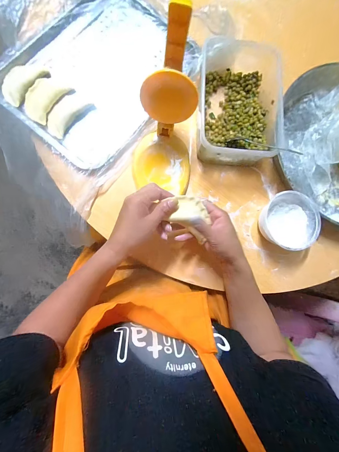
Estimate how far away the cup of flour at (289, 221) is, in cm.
41.8
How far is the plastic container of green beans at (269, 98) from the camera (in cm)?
44.1
